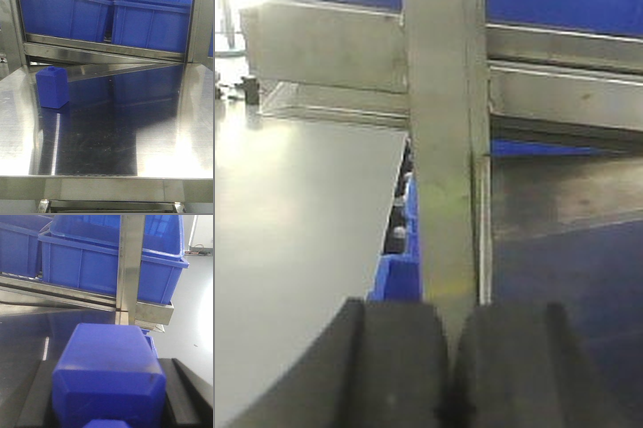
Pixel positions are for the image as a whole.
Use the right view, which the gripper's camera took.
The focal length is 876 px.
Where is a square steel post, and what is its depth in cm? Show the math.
Position in the image: (447, 36)
Opposite edges: (405, 52), (485, 47)
Size in pixels = sqrt((485 - 405)^2 + (52 - 47)^2) = 80 px
True size: about 6.2 cm
Depth = focal length * true size / size in pixels = 876 * 6.2 / 80 = 67.9 cm
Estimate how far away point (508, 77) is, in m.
0.691
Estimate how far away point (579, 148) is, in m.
0.727
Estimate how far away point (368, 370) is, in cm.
9.9
